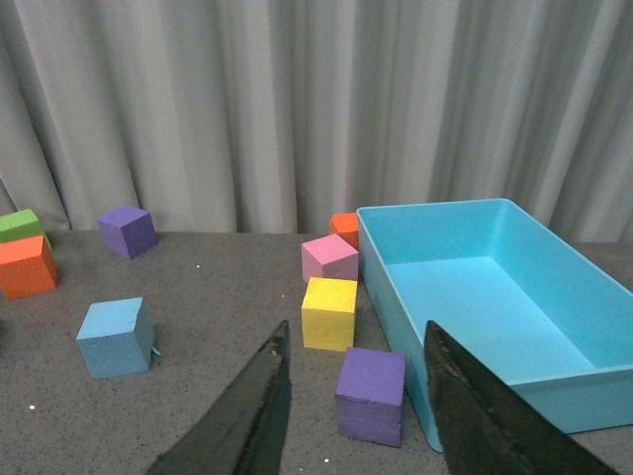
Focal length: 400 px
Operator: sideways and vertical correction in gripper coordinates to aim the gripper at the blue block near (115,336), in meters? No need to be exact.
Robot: 0.22 to the left, 0.22 down
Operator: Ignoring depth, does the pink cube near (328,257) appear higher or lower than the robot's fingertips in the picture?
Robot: higher
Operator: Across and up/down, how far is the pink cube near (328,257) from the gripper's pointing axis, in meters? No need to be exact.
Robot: 0.01 to the right, 0.21 down
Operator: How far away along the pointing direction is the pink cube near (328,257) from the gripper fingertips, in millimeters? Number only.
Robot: 369
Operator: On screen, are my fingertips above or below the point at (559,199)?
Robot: below
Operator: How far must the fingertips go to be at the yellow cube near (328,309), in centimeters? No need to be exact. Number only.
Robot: 33
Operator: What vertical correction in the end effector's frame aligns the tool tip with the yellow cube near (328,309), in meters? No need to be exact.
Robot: 0.21 down
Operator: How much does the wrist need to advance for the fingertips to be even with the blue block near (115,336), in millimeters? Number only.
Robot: 226
